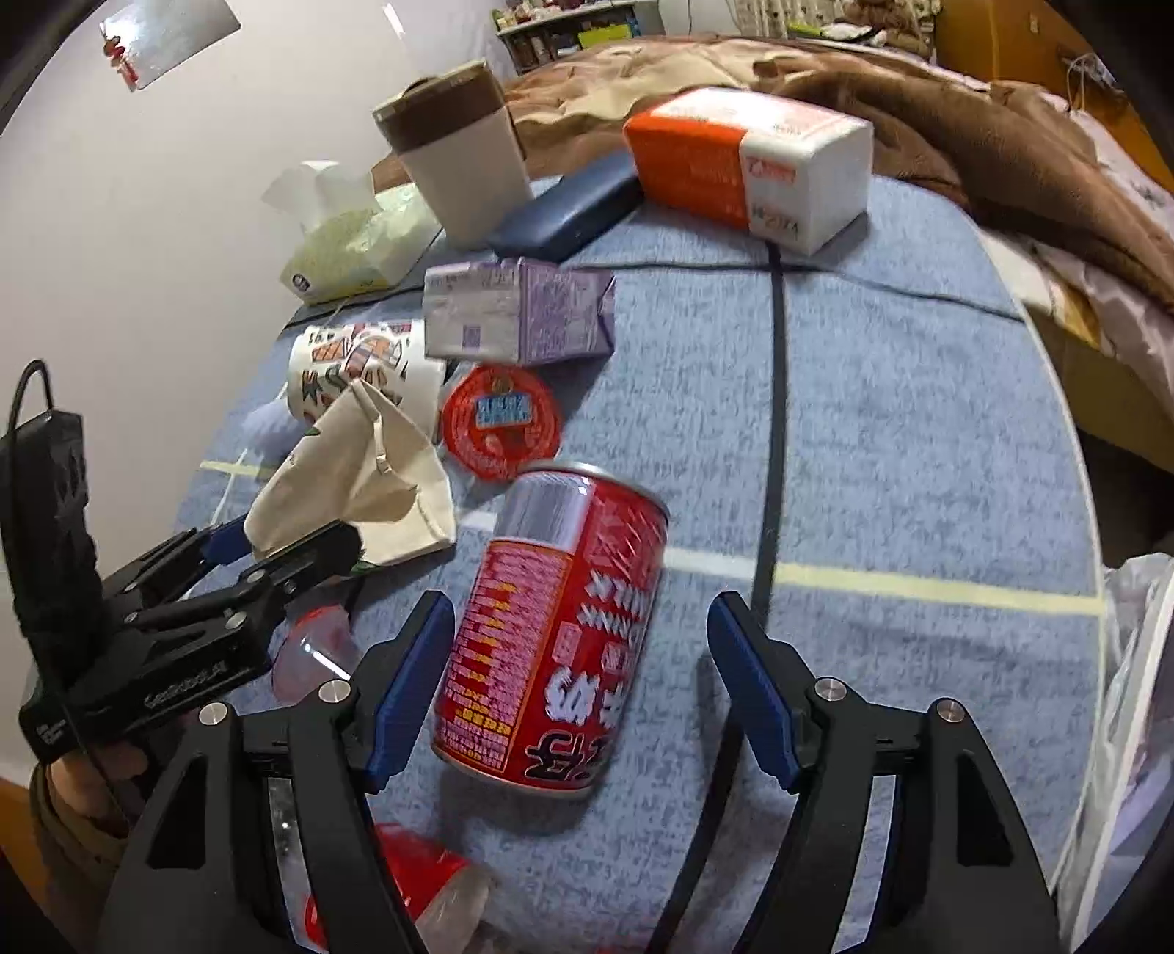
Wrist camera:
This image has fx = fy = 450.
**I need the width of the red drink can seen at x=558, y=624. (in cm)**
It measures about 4.9 centimeters.

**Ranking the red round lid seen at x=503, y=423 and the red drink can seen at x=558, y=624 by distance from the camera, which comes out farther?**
The red round lid is deeper.

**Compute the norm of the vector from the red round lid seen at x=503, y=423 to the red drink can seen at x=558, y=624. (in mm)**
About 88 millimeters apart.

